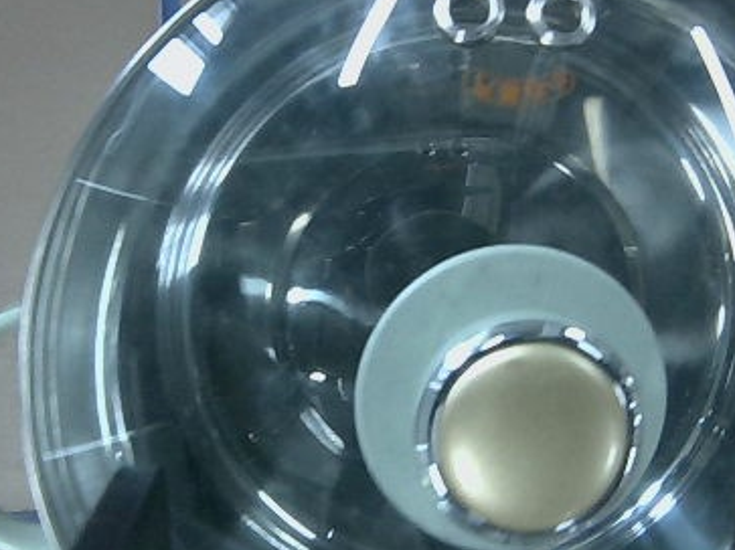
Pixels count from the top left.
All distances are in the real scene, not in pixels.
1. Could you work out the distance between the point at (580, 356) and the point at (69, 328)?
They're about 5.1 in apart.
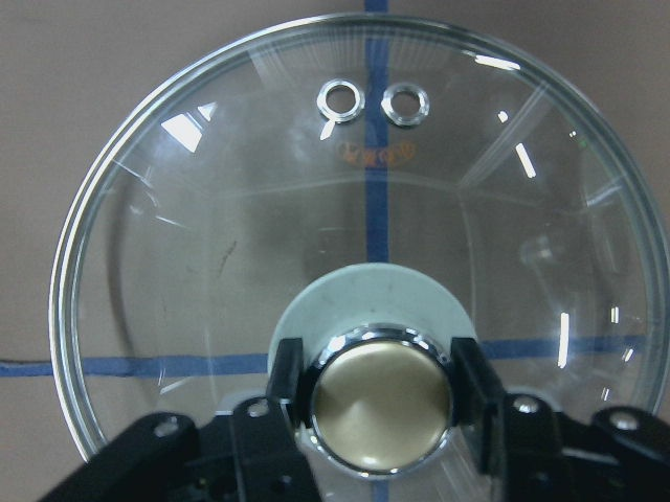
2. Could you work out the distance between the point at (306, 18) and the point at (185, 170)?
They're about 3.3 in apart.
